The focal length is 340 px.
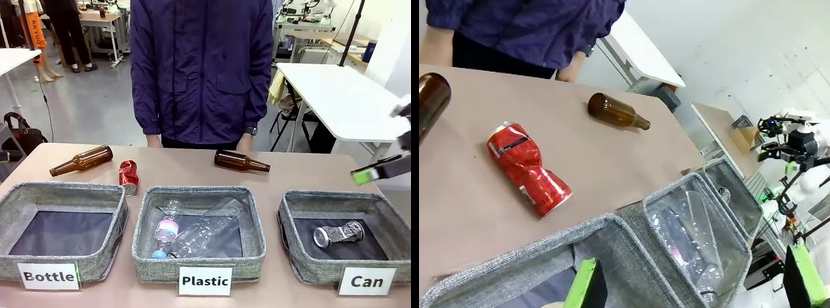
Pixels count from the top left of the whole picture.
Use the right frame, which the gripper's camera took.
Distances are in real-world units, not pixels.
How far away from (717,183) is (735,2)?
3092mm

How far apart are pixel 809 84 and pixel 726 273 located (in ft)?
11.14

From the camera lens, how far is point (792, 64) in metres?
3.38

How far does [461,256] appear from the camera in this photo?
0.31 m

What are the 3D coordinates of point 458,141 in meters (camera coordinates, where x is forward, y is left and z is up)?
(0.401, 0.215, 0.019)

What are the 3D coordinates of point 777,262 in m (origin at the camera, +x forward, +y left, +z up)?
(1.976, -1.002, -0.715)

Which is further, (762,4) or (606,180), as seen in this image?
(762,4)

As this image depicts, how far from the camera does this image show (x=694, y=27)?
3.52 meters

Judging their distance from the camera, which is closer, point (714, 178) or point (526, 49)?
point (526, 49)

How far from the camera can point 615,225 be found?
15.92 inches

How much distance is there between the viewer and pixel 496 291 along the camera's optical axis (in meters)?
0.31

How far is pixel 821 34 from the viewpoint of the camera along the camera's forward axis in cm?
318.1

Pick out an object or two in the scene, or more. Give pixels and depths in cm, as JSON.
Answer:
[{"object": "red can", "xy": [526, 169], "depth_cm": 41.3}, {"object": "Bottle basket", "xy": [534, 272], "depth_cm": 35.8}]

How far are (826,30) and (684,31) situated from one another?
5.396 ft

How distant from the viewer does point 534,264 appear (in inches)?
14.13

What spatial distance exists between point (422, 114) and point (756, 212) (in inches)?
37.64

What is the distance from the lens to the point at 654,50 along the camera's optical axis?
5.905ft
